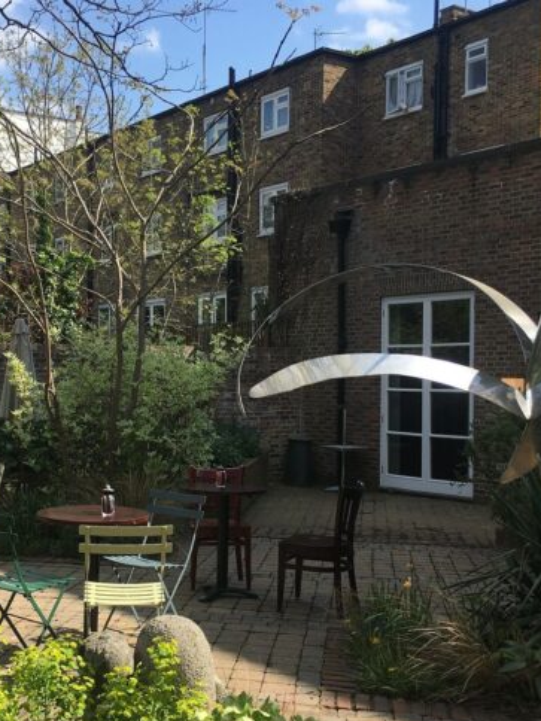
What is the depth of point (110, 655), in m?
4.227
